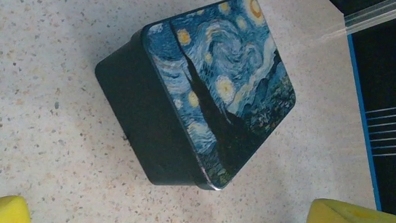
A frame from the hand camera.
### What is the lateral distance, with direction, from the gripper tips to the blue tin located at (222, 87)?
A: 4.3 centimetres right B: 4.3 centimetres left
A

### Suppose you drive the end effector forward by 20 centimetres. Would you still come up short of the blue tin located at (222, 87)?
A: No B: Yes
A

